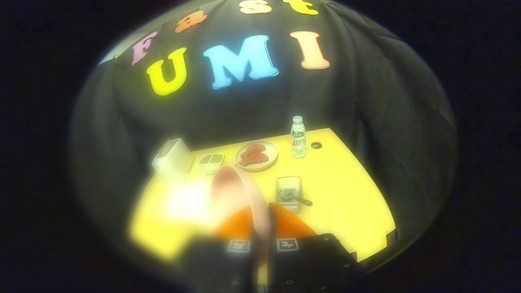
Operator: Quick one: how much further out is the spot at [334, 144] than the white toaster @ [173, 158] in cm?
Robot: Approx. 9.1 cm.
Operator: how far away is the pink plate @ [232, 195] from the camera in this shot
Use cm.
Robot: Approx. 22.2 cm.
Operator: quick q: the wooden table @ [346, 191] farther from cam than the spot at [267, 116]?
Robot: No.
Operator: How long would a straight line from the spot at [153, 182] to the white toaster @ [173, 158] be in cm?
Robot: Approx. 32.7 cm.
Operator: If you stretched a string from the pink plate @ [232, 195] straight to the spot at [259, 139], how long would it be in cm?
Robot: Approx. 58.1 cm.
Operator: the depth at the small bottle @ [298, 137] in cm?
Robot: Approx. 49.5 cm.
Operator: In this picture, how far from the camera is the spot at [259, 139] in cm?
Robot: Approx. 77.7 cm.
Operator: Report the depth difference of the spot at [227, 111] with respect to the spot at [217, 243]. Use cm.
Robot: Approx. 60.4 cm.
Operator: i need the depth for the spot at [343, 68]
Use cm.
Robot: Approx. 49.8 cm.
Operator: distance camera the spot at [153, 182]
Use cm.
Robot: Approx. 58.8 cm.
